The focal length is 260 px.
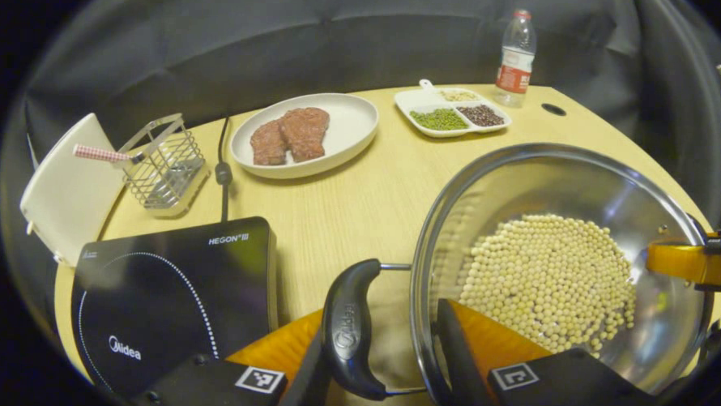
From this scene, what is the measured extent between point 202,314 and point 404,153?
28.4cm

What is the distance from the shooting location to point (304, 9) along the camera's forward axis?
331mm

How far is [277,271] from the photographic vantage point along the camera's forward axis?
21.0 centimetres

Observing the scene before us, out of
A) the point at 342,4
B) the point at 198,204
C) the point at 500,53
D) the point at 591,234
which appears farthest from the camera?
the point at 500,53

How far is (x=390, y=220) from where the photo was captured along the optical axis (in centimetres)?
23.7

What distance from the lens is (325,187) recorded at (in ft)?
0.918

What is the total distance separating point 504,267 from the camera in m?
0.180

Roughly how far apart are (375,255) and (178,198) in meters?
0.245

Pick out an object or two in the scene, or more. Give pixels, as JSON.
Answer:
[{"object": "induction cooktop", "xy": [172, 297]}]

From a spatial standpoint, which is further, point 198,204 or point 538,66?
point 538,66

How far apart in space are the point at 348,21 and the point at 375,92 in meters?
0.177

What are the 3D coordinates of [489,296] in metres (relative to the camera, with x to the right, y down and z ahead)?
(0.096, 0.082, 0.167)

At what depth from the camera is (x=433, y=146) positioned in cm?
31.6

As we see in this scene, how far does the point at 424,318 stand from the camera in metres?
0.112

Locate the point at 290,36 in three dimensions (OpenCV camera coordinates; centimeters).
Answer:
(-13.9, -34.4, 37.1)

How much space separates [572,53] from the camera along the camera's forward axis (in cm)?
37.9

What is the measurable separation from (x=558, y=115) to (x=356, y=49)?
1.378 ft

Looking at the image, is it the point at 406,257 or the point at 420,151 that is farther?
the point at 420,151
